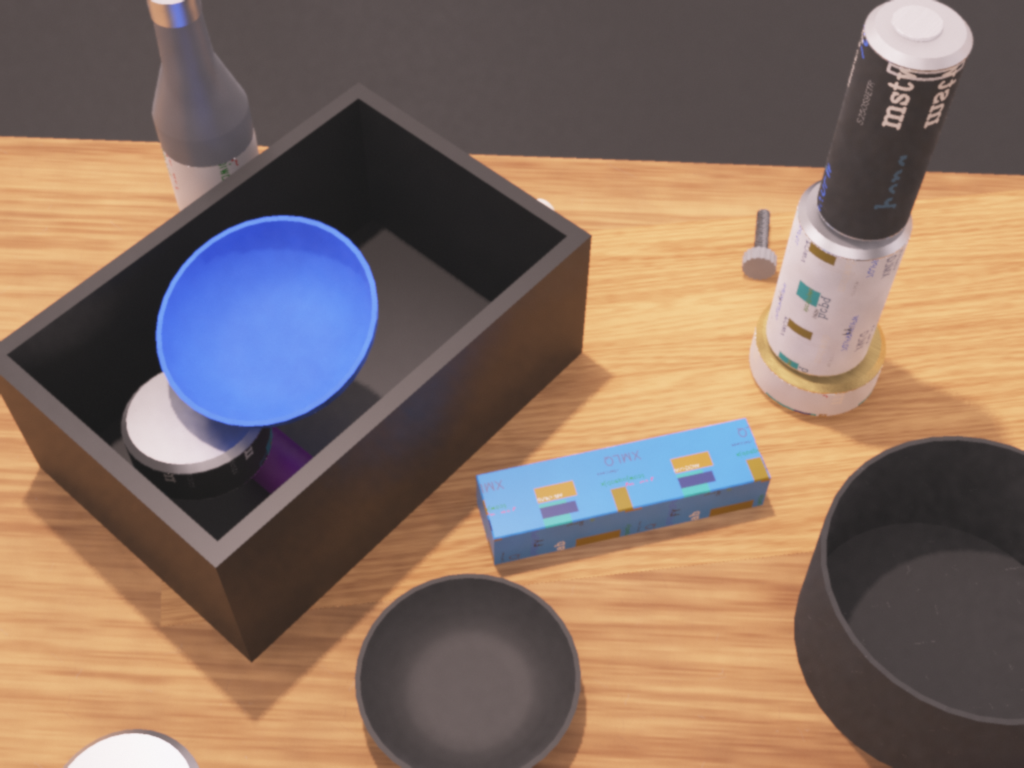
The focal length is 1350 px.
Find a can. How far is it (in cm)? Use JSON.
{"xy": [890, 122], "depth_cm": 68.5}
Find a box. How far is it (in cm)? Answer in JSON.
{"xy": [621, 490], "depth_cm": 81.1}
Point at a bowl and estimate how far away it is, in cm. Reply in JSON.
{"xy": [268, 322], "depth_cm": 81.9}
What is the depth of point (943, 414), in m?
0.89
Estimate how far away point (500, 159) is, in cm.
101.5
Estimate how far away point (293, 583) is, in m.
0.77
